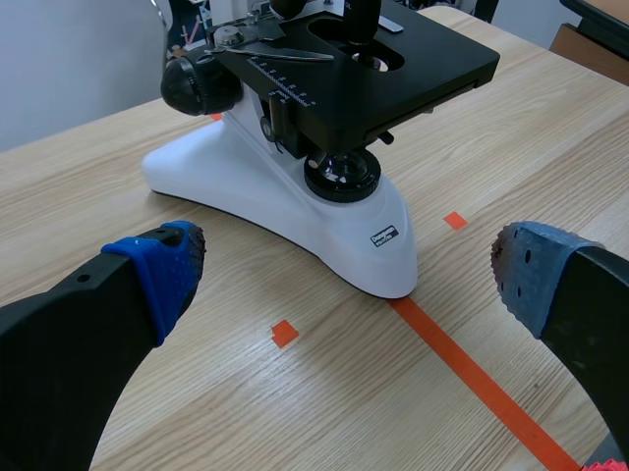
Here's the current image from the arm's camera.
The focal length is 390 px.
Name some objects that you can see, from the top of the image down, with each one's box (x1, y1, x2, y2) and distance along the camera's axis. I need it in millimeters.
- white and black microscope: [143, 0, 499, 298]; 212 mm
- orange tape square: [443, 212, 468, 231]; 409 mm
- orange tape strip: [389, 297, 581, 471]; 274 mm
- orange tape strip: [271, 320, 299, 348]; 325 mm

